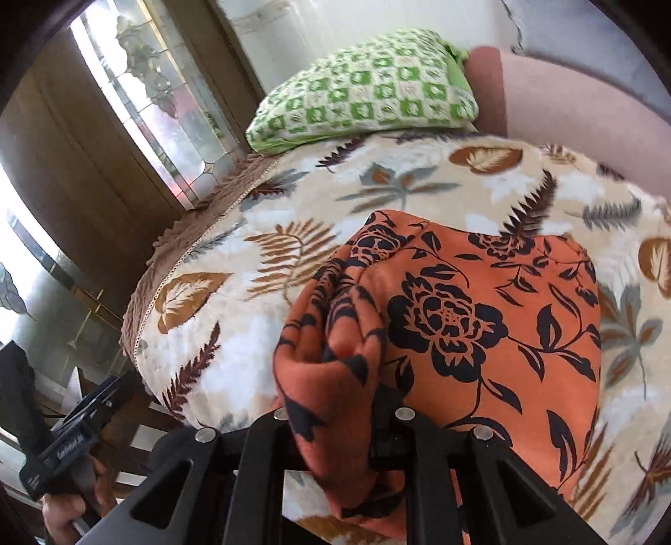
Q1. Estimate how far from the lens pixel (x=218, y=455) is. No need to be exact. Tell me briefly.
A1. The camera is 60 mm from pixel (x=218, y=455).

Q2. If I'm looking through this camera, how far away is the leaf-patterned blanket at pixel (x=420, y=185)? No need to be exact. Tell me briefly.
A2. Maybe 325 mm.

